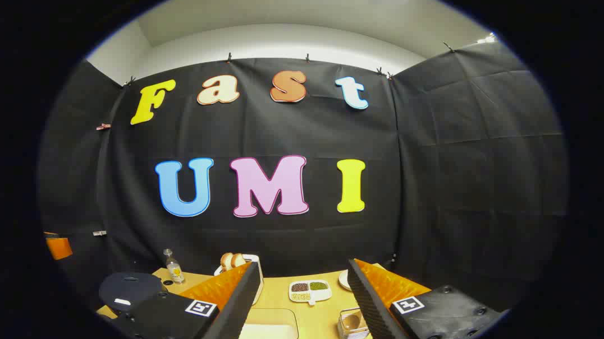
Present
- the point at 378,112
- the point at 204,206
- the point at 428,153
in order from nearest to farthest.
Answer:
1. the point at 204,206
2. the point at 428,153
3. the point at 378,112

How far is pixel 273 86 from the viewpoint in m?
0.932

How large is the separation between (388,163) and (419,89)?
691 mm

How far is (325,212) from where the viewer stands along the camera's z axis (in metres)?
0.899

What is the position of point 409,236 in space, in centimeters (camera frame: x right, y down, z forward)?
(68.1, 46.1, 91.6)

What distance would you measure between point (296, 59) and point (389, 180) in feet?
3.626

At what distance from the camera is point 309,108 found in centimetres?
97.1

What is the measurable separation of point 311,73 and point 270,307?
139.4cm

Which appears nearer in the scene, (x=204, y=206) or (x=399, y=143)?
(x=204, y=206)

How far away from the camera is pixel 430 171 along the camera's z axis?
34.89 inches

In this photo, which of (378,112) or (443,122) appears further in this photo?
(378,112)

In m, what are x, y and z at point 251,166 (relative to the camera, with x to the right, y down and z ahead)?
(-0.239, -0.017, 0.829)

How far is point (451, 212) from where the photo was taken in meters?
0.707

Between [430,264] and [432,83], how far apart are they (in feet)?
4.349

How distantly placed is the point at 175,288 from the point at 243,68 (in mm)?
1360

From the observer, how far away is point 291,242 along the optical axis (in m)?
0.827

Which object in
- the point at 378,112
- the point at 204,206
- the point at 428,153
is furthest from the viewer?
the point at 378,112

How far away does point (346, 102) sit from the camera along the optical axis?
105.7 cm

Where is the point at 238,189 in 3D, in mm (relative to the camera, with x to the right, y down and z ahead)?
(-298, 103, 802)

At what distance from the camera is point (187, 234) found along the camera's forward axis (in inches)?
27.45

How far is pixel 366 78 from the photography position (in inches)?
46.46

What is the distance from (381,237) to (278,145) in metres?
0.867

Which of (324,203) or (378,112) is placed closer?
(324,203)
